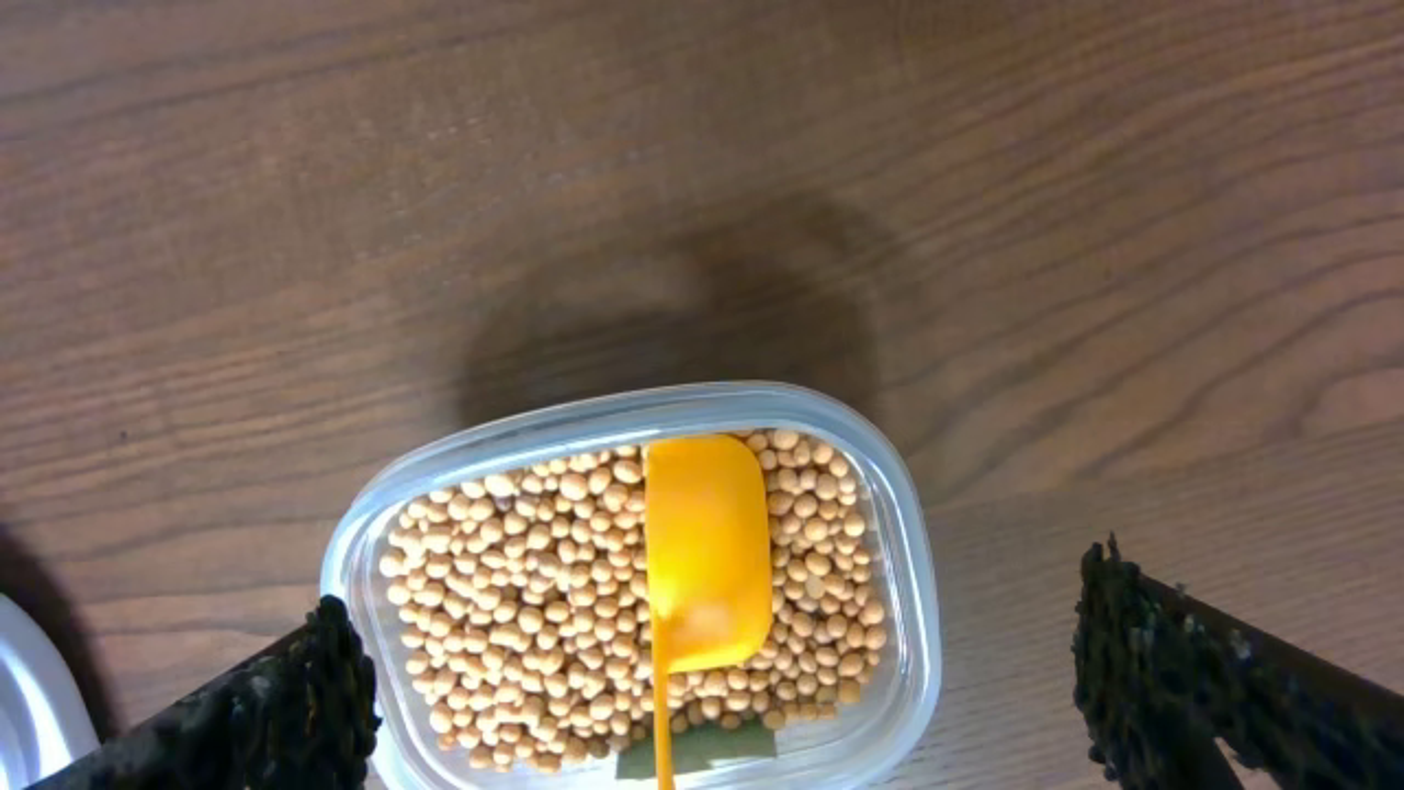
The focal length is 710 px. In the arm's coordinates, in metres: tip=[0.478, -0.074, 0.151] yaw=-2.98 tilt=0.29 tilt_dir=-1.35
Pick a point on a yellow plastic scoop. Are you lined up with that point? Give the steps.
Yellow plastic scoop: pixel (705, 516)
Spot straight below the gripper: (703, 477)
Gap right in the image ≈ 0.001 m
Gap up in the image ≈ -0.009 m
Image right, in the arm's axes = (cos(yaw), sin(yaw)) = (cos(-2.98), sin(-2.98)) = (-0.987, -0.161)
Image up, in the arm's axes = (-sin(yaw), cos(yaw)) = (0.161, -0.987)
Move = gap right × image right + gap up × image up = 0.001 × (-0.987, -0.161) + (-0.009) × (0.161, -0.987) = (-0.002, 0.009) m
Target = tip + move = (0.478, -0.074) + (-0.002, 0.009) = (0.476, -0.065) m
Distance to move = √((-0.002)² + 0.009²) = 0.009 m
Lined up (within 0.02 m)? 0.009 < 0.02, so yes
